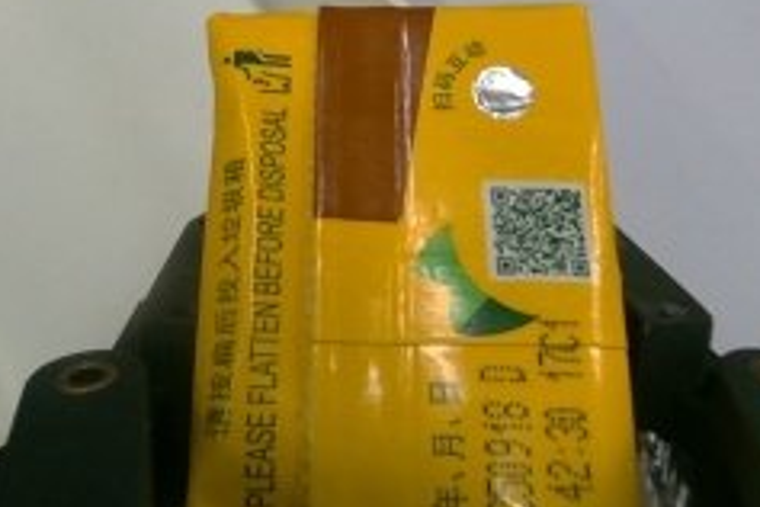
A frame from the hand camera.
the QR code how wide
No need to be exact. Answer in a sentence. The breadth of the QR code is about 1 centimetre.
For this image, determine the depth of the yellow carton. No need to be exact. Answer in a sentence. Measured from the camera, the yellow carton is 7 centimetres away.
